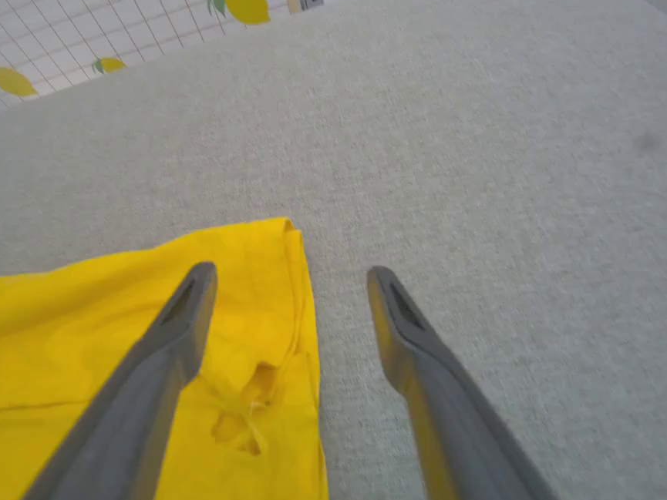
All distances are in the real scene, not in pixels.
> What is the direct line distance between the point at column 72, row 164 and the point at column 23, row 393? No need to be exact.
17 cm.
> the depth at the point at column 23, row 393? No need to be exact.
16 cm.
> Which has the lower depth value, the point at column 72, row 164 or the point at column 248, row 198?
The point at column 248, row 198.
